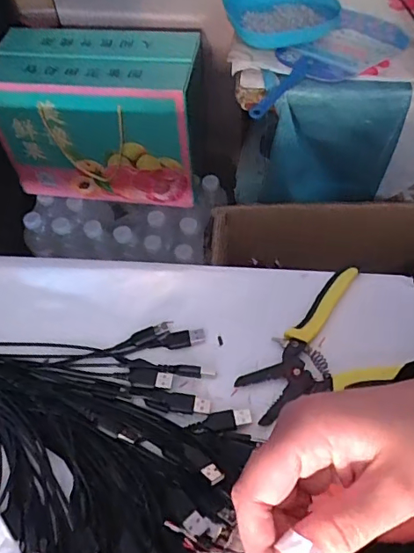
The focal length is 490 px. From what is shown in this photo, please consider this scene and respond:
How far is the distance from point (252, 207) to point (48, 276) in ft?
1.149

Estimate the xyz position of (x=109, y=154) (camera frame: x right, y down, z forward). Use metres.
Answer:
(-0.160, -0.200, 0.803)

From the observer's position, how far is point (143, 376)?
392mm

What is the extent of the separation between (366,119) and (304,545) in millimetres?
512

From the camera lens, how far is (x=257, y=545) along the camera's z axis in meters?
0.213

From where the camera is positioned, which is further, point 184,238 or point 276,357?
point 184,238

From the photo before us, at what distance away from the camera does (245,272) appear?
460mm

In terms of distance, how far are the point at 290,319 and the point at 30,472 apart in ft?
0.762

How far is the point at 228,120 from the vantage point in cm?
91.6

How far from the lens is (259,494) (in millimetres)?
217

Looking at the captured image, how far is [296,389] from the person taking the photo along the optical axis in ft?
1.259

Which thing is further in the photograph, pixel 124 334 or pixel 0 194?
pixel 0 194

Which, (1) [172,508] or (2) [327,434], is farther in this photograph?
(1) [172,508]

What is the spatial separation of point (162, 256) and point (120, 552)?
0.592 m

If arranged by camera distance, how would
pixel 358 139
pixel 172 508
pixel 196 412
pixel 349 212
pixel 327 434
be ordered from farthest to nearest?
pixel 349 212, pixel 358 139, pixel 196 412, pixel 172 508, pixel 327 434

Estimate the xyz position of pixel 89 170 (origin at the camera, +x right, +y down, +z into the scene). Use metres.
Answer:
(-0.202, -0.181, 0.840)

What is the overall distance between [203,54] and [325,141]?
304mm

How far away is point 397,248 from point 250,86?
361mm

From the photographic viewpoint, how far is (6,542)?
31.8 centimetres

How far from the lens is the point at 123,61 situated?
0.746 m

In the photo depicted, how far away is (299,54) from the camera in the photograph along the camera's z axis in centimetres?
59.7

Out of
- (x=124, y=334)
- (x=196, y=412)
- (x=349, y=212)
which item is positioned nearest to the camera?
(x=196, y=412)

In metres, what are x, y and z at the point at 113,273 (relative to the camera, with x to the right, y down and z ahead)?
(-0.088, -0.002, 0.463)
